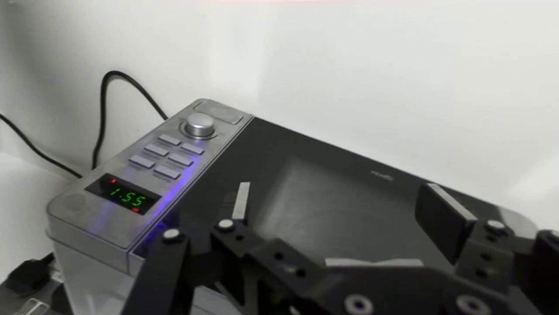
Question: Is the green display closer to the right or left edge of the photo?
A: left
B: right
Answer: A: left

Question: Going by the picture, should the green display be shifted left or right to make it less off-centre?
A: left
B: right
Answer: B: right

